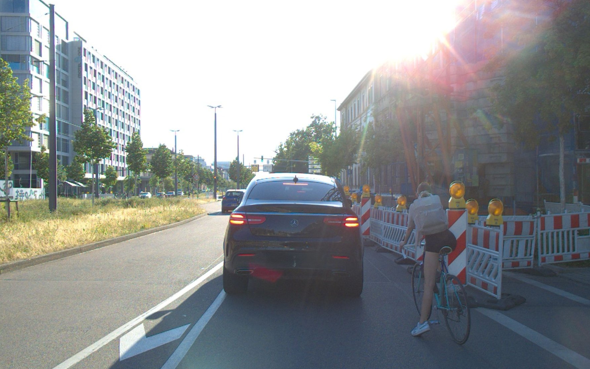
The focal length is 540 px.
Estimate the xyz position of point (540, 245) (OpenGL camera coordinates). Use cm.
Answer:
(523, -124, -1132)

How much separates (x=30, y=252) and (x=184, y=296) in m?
5.24

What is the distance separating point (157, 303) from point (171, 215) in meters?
17.2

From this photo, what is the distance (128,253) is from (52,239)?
6.00 feet

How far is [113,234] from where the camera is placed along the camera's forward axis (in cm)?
1536

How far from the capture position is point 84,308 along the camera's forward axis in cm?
681

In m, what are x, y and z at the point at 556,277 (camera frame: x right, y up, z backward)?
(4.76, -1.62, -9.68)

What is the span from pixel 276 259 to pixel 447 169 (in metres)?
9.59

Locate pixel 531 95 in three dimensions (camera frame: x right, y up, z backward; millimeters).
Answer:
(5161, 1853, -11610)

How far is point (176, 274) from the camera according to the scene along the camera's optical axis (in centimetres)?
954

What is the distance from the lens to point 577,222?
34.3 feet

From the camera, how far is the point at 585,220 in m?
10.5

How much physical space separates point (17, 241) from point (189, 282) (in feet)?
19.9

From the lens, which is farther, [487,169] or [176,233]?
[176,233]

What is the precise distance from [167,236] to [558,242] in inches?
437

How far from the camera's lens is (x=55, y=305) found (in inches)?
277

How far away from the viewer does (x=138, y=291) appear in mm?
7943

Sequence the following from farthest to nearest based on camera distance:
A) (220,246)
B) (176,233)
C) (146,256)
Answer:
1. (176,233)
2. (220,246)
3. (146,256)

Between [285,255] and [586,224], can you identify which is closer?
[285,255]

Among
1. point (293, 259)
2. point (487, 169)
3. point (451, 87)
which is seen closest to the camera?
point (293, 259)

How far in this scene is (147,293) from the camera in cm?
784

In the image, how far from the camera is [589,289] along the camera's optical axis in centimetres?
860

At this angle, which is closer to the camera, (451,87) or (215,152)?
(451,87)
